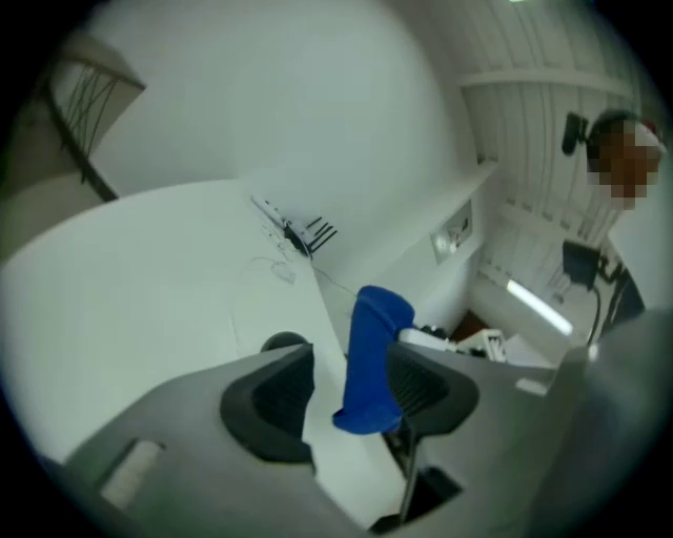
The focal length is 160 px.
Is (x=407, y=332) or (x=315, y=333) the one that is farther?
(x=315, y=333)

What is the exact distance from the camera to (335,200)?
101.2 centimetres

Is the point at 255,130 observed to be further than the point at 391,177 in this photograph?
No

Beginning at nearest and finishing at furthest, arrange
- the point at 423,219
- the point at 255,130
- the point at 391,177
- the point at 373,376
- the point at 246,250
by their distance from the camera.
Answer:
the point at 373,376
the point at 246,250
the point at 255,130
the point at 391,177
the point at 423,219

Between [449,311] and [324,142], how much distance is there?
3.605 metres

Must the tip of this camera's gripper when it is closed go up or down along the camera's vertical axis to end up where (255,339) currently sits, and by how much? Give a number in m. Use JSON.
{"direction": "down", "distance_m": 0.066}

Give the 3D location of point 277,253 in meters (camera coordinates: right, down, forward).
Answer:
(-0.247, -0.052, 0.561)

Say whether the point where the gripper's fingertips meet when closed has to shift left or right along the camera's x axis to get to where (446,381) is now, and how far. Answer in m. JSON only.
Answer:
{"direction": "right", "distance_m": 0.030}

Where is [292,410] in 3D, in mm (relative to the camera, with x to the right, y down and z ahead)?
(-27, 76, 65)

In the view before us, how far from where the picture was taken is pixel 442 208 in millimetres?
1184

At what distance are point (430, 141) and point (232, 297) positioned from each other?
1.539 metres

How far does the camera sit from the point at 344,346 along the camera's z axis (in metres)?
1.611

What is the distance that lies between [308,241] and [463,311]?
4467mm

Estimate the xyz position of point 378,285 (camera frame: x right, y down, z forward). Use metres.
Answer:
(0.282, 0.144, 1.272)

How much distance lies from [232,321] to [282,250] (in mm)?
443

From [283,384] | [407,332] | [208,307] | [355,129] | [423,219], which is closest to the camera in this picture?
[283,384]

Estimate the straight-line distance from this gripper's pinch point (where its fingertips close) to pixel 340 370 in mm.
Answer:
311

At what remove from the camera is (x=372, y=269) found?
1251mm

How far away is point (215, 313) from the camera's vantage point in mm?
197

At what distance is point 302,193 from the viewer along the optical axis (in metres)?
0.918

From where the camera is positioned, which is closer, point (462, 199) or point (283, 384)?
point (283, 384)

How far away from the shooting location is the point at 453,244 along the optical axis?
1365 millimetres

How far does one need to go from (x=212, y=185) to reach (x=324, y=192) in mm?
654

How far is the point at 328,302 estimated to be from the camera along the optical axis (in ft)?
4.264

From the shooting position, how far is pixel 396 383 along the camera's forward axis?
8.0 cm

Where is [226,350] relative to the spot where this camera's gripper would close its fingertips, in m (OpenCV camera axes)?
(-0.168, 0.060, 0.063)

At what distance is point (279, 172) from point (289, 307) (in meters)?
0.810
